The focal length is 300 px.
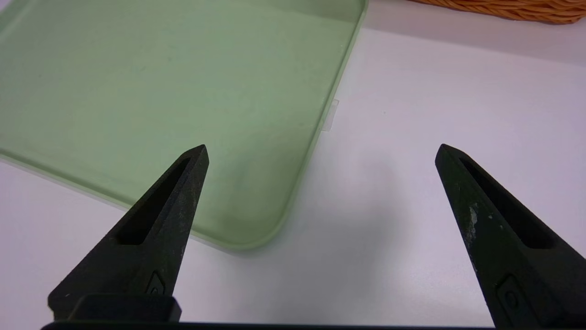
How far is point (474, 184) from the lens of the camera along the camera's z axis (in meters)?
0.090

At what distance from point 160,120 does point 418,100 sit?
217 mm

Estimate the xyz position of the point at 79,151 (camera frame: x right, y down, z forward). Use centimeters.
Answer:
(-18.5, -1.4, 25.3)

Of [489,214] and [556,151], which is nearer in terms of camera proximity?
[489,214]

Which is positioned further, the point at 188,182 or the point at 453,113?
the point at 453,113

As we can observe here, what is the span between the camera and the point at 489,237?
80 mm

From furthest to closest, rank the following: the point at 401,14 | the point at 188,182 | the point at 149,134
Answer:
the point at 401,14 > the point at 149,134 > the point at 188,182

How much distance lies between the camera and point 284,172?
8.83 inches

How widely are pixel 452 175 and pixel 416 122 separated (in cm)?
13.9

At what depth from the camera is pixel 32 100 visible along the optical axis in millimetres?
282

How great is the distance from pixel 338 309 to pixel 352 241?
1.71 inches

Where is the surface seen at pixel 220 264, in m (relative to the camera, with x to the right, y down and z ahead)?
(-0.051, 0.067, 0.204)

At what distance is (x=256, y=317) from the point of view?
0.619 ft

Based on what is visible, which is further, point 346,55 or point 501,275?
point 346,55

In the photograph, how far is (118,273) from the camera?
0.065 metres

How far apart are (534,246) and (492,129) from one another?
17.9cm

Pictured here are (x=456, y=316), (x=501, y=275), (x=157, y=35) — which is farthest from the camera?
(x=157, y=35)

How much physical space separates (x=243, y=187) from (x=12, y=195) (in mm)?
197

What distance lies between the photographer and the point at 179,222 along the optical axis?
0.091m

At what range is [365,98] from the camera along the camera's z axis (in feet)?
0.801

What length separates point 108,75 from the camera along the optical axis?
0.284m

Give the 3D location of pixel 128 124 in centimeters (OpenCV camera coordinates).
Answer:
(-14.6, -3.7, 25.8)

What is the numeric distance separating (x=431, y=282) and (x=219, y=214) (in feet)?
0.491
